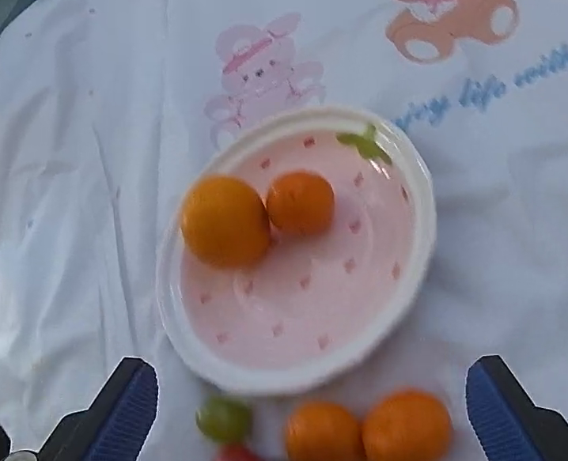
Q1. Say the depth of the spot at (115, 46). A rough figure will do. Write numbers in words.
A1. fifty-five centimetres

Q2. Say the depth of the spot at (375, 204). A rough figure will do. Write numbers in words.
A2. thirty-one centimetres

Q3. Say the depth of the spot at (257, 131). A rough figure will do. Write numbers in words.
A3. thirty-six centimetres

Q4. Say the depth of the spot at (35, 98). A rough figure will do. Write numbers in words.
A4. fifty-three centimetres

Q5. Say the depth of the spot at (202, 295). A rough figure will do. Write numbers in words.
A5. thirty-four centimetres

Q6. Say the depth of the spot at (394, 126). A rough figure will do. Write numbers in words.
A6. thirty centimetres

